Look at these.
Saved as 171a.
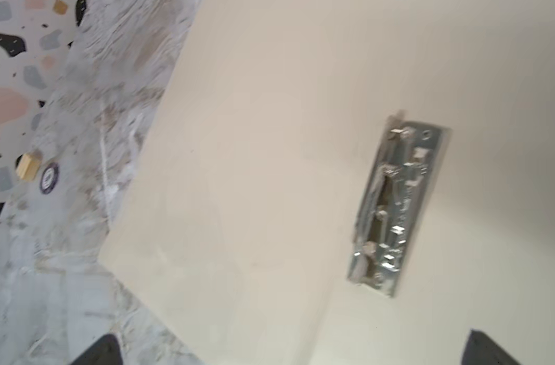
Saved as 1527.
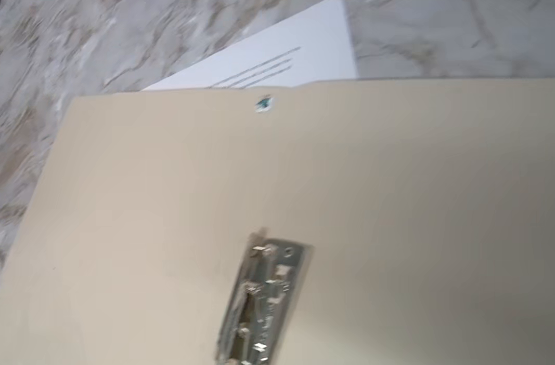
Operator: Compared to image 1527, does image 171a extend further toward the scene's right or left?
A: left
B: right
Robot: A
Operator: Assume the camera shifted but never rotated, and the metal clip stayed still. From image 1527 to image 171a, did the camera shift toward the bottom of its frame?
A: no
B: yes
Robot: B
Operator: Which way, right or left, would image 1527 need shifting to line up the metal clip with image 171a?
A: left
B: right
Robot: B
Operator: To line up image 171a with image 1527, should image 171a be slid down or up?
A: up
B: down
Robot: B
